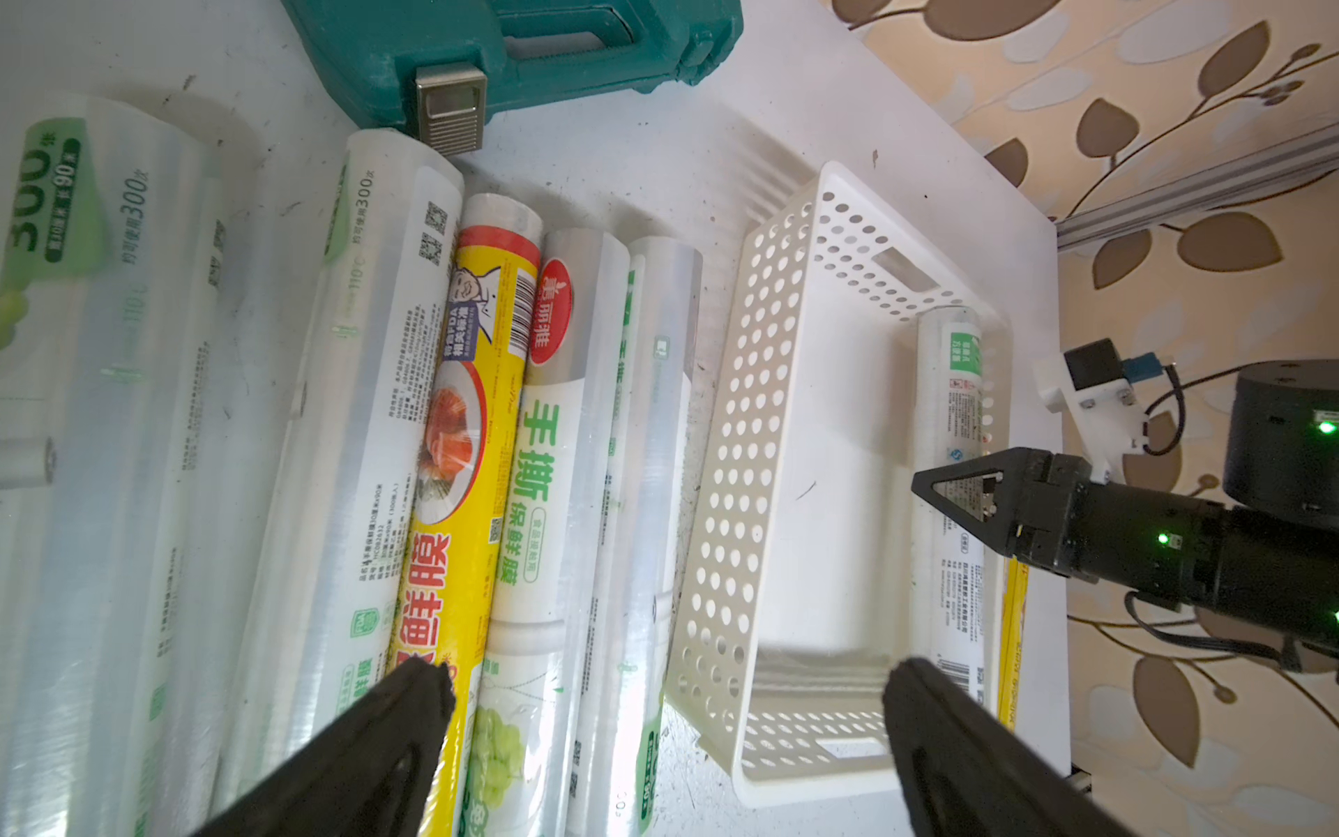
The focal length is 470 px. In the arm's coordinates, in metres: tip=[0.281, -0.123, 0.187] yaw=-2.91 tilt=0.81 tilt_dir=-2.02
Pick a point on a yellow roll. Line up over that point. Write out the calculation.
Yellow roll: at (464, 471)
Where the gripper would land: (494, 569)
Offset right in the image ≈ -0.017 m
Offset up in the image ≈ 0.042 m
Image right, in the arm's axes = (cos(yaw), sin(yaw)) = (cos(-2.91), sin(-2.91)) = (-0.973, -0.230)
Image up, in the arm's axes = (-sin(yaw), cos(yaw)) = (0.230, -0.973)
Move = offset right · image right + offset up · image up = -0.017 · (-0.973, -0.230) + 0.042 · (0.230, -0.973) = (0.026, -0.037) m
New position = tip + move = (0.281, -0.123) + (0.026, -0.037) = (0.307, -0.160) m
Length of the move = √(0.026² + (-0.037)²) = 0.045 m
Already lined up (within 0.02 m)? 0.045 ≥ 0.02, so no
